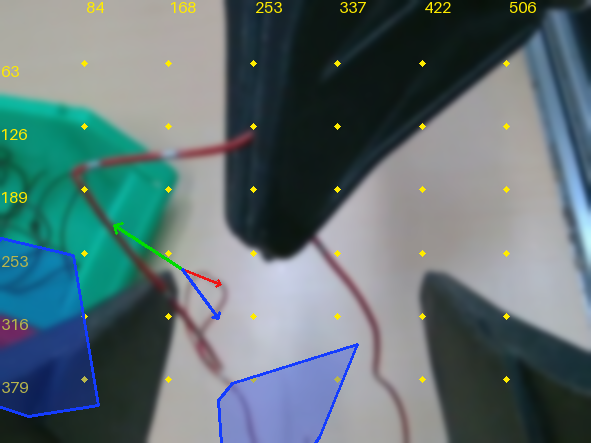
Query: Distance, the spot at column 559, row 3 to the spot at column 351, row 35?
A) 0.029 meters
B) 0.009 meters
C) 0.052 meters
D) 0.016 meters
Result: C
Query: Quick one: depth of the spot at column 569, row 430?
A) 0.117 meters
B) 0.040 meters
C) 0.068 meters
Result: C
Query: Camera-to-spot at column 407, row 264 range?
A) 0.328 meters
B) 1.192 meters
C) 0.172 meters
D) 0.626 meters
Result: A
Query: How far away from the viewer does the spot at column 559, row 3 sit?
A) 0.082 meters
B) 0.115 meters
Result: B
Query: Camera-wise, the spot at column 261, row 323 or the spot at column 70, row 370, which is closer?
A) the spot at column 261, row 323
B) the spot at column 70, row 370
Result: B
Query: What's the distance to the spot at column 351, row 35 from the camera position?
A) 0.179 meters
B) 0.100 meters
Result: B
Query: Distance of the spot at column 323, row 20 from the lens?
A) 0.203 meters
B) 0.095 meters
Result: B
